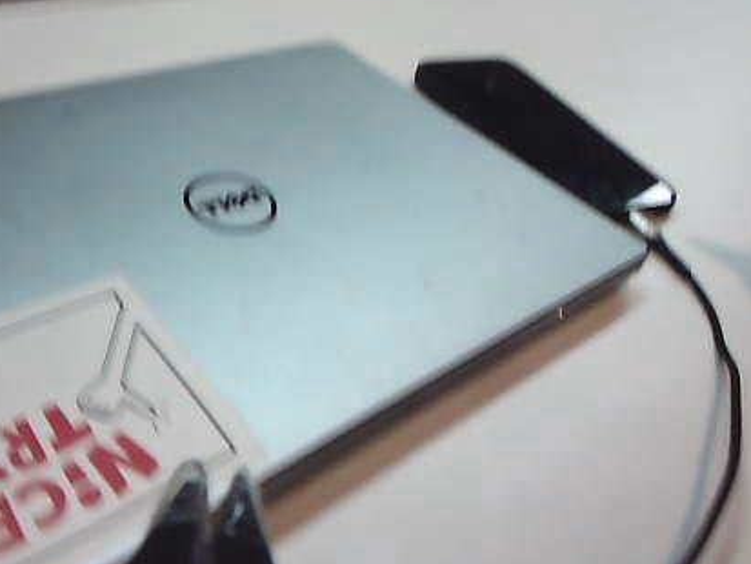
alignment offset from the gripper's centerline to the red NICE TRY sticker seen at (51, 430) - 6.3 centimeters to the left, 10.4 centimeters down
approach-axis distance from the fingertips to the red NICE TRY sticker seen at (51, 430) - 11.2 centimeters
